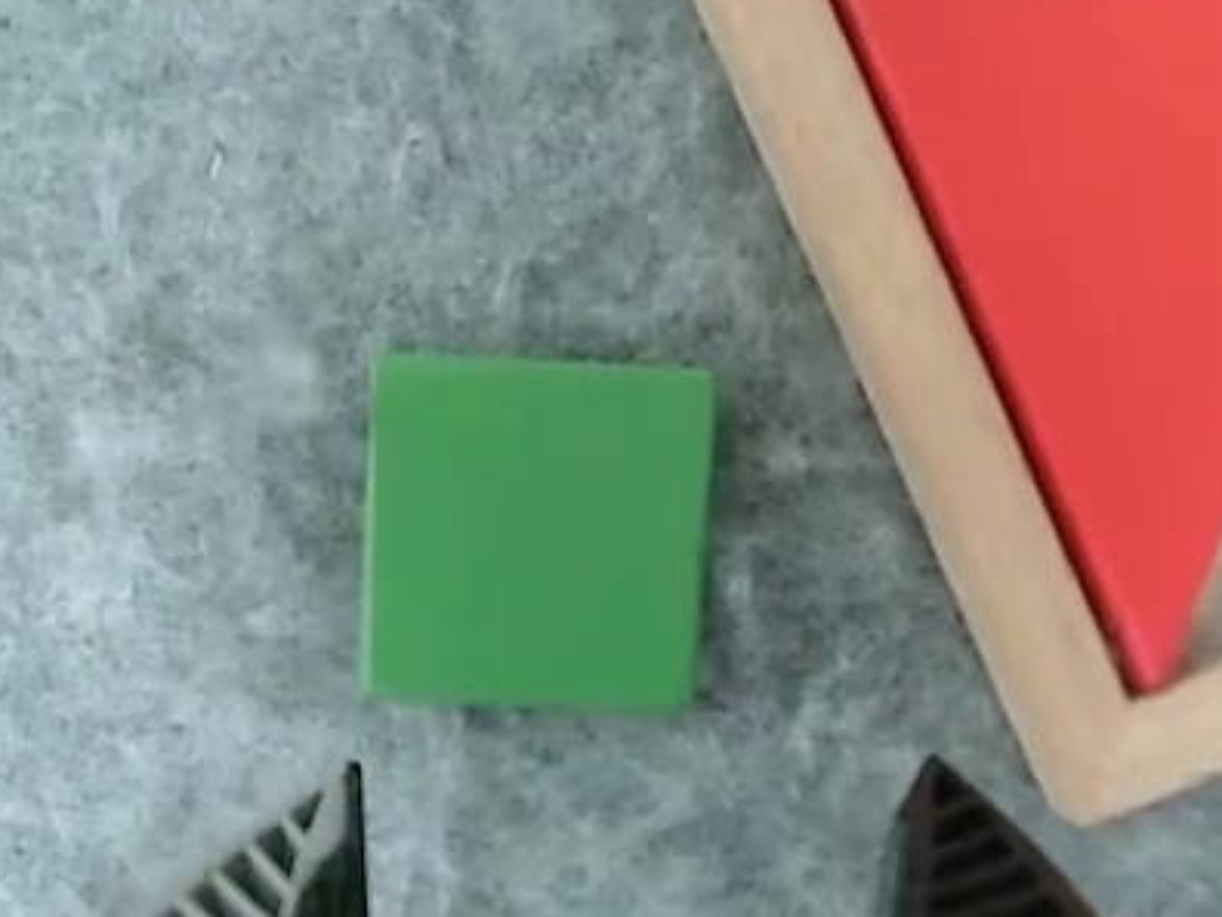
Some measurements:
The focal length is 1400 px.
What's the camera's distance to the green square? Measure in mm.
About 132 millimetres
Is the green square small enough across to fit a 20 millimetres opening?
No
